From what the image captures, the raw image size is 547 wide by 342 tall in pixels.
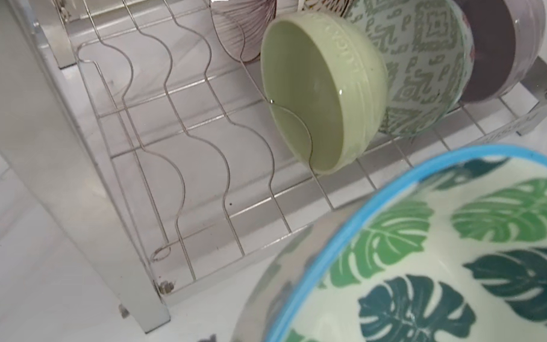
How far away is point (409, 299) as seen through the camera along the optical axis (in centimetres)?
14.3

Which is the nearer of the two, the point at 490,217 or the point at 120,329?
the point at 490,217

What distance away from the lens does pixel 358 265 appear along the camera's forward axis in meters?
0.133

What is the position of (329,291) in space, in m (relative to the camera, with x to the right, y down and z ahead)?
(0.016, 0.034, 0.130)

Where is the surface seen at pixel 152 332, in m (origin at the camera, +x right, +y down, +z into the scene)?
(-0.092, 0.111, 0.304)

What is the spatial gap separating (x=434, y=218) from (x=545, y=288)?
0.036 meters

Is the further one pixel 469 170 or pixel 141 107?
pixel 141 107

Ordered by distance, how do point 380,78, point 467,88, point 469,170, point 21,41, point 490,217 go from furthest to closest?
point 467,88 → point 380,78 → point 490,217 → point 469,170 → point 21,41

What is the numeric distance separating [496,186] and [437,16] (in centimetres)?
22.7

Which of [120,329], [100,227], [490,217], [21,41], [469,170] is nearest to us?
[21,41]

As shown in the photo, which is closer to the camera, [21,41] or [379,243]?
[21,41]

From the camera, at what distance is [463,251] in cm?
13.6

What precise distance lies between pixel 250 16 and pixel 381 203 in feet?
1.164

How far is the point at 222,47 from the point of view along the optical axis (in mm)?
429

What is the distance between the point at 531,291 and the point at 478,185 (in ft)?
0.141

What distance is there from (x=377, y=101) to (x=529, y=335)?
0.166 meters

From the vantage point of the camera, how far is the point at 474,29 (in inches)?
13.00

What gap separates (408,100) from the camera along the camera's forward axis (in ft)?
1.118

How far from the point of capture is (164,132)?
37.7 centimetres

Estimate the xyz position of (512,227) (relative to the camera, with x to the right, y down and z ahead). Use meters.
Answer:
(0.067, 0.014, 0.125)

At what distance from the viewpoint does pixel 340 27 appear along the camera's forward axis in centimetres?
26.8

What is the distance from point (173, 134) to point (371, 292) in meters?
0.278

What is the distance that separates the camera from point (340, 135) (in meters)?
0.276
